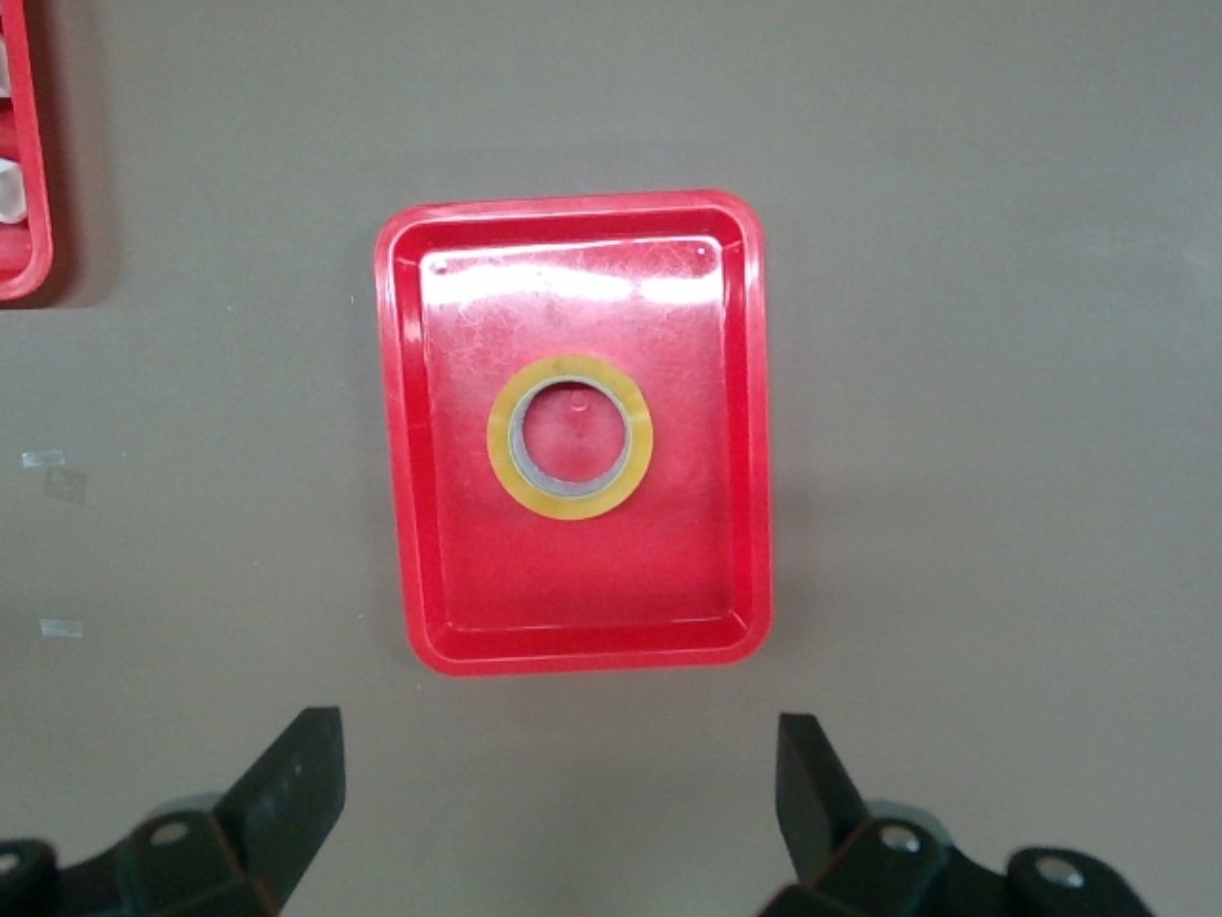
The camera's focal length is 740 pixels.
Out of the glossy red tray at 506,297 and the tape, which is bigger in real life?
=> The glossy red tray
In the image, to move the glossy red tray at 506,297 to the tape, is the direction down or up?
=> Down
